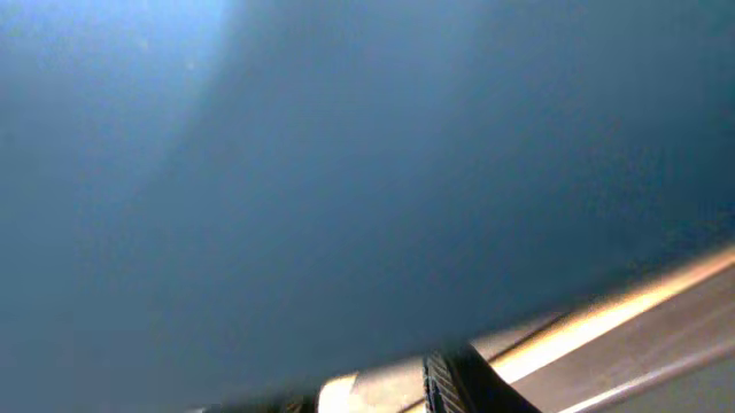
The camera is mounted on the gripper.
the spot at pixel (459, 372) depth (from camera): 6.5 centimetres
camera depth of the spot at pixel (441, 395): 6.7 centimetres
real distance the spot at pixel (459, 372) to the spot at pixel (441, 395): 0.6 centimetres
